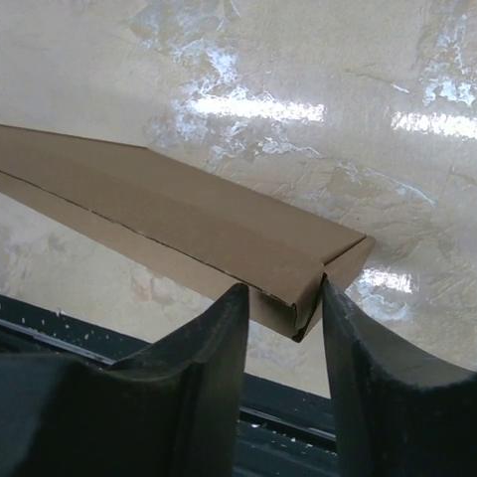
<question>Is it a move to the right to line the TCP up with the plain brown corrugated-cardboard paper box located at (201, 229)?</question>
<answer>nope</answer>
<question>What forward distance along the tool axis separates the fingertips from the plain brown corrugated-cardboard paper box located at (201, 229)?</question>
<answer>around 0.030 m</answer>
